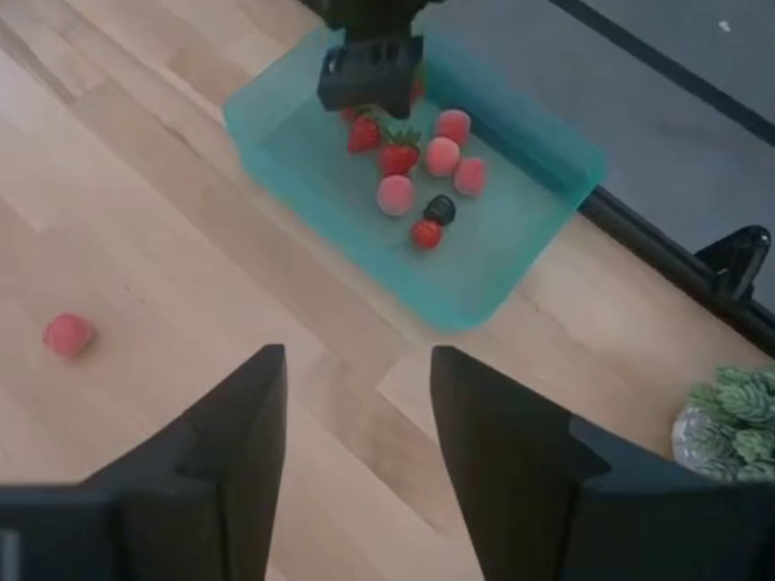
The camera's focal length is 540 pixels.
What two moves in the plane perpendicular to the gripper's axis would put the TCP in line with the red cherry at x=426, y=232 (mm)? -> 73 mm right, 58 mm down
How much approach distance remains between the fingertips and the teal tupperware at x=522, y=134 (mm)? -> 380 mm
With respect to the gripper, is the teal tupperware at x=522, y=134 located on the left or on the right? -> right
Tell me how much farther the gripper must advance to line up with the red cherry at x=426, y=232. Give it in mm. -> 331 mm
